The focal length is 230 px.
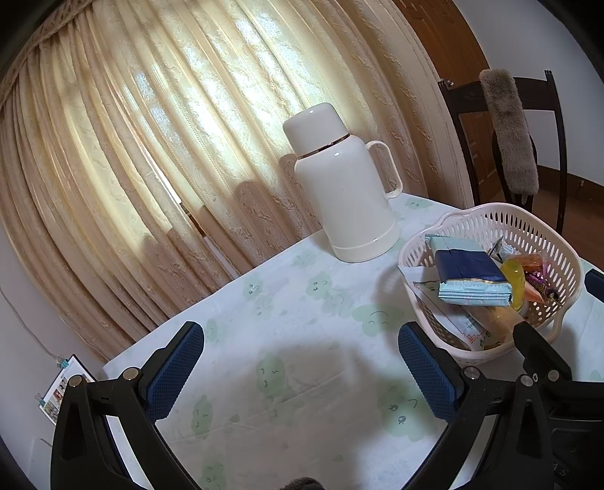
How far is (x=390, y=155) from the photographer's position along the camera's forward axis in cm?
32.1

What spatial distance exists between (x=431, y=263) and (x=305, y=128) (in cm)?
23.6

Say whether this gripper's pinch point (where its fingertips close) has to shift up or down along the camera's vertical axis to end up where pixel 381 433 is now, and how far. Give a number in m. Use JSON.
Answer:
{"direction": "down", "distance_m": 0.118}

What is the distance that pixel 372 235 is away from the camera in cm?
34.2

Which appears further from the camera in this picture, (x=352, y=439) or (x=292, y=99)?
(x=292, y=99)

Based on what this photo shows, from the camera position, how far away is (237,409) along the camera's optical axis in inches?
9.24

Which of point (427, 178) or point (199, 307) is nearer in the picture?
point (199, 307)

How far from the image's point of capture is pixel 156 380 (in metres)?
0.063

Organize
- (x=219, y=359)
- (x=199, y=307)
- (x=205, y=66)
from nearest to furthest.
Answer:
(x=219, y=359) < (x=199, y=307) < (x=205, y=66)

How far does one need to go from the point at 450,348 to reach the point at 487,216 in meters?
0.180

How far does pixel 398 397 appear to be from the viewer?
16.9 centimetres

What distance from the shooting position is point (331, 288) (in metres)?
0.348

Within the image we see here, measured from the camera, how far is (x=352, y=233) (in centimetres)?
34.6

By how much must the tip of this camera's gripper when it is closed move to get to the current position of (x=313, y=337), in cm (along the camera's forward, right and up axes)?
(15.4, 1.7, -7.0)

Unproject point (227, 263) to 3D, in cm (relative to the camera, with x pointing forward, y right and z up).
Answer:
(92.0, -29.9, -3.0)

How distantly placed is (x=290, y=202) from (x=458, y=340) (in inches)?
30.96

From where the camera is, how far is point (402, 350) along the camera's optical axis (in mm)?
100

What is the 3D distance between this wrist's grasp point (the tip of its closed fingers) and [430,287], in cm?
12.3

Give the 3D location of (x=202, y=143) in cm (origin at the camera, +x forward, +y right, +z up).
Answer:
(74.0, -36.4, 42.0)

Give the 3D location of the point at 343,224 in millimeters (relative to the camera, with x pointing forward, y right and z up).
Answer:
(342, 65, 48)

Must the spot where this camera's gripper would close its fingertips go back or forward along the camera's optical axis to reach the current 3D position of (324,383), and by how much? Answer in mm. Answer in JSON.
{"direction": "forward", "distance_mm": 91}

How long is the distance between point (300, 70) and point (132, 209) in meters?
0.879

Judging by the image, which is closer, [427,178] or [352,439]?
[352,439]

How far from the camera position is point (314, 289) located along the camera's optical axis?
36.5cm

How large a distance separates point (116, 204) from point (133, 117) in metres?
0.364

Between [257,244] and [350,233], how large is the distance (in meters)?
0.571

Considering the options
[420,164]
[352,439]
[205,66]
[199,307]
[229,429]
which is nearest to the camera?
[352,439]
